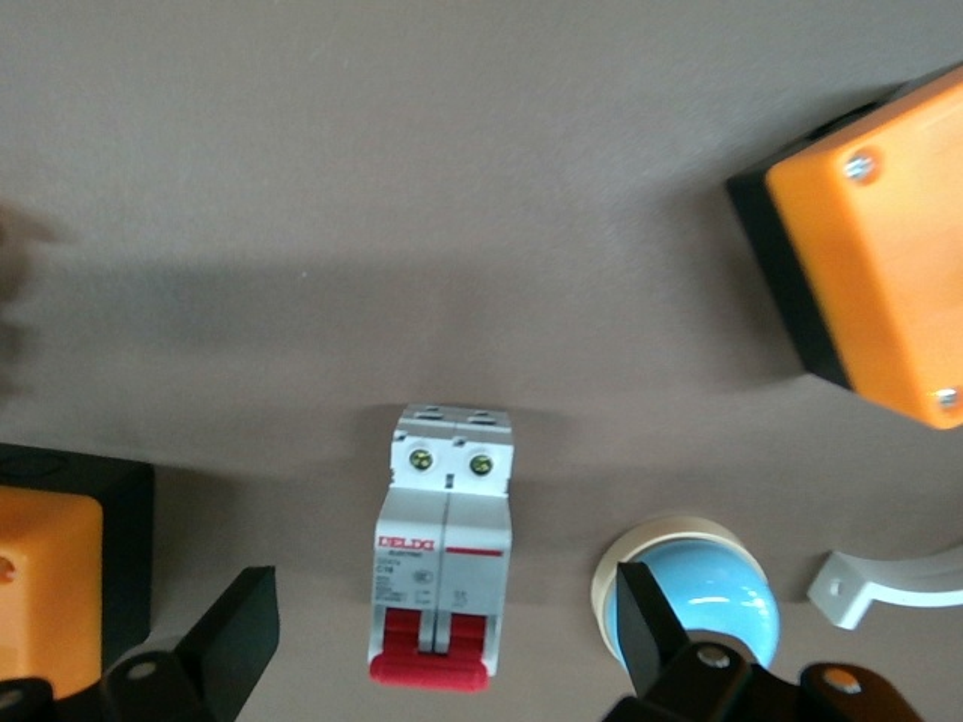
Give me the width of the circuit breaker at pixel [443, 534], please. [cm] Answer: Approx. 3.6 centimetres
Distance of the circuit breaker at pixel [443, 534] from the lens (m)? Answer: Approx. 0.154 metres
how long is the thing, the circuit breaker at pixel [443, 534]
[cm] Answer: Approx. 8.4 centimetres
